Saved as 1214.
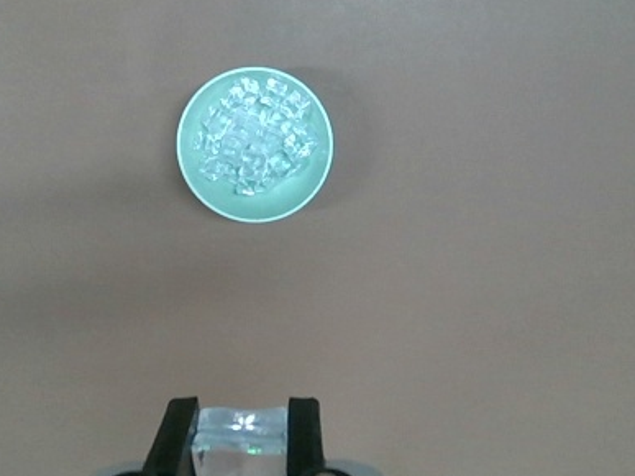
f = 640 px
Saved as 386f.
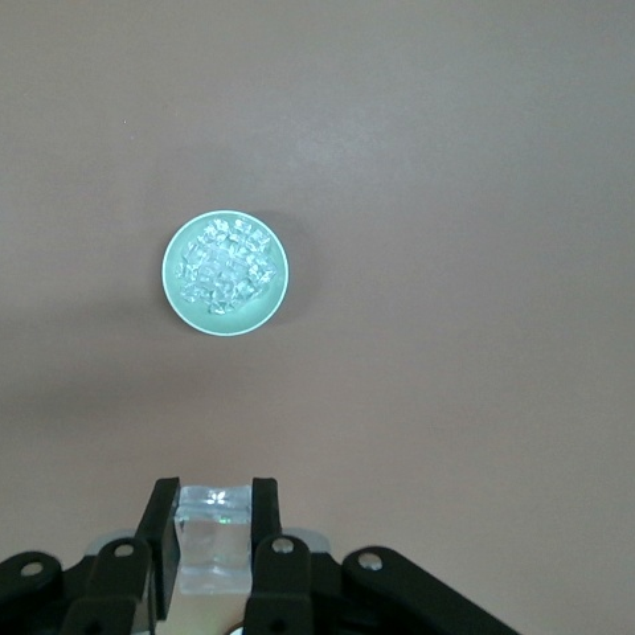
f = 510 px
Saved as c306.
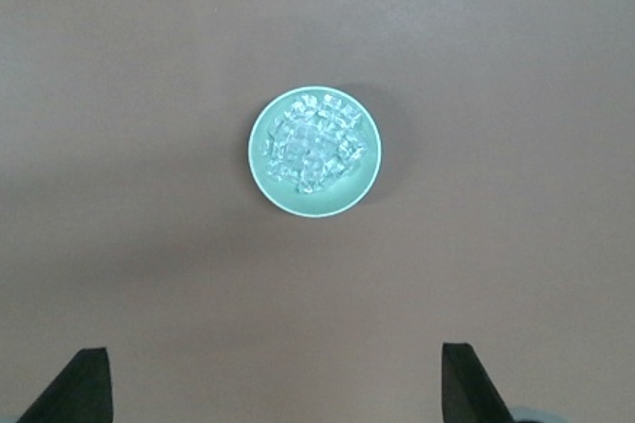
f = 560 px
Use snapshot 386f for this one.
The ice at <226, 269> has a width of 11.3 centimeters.
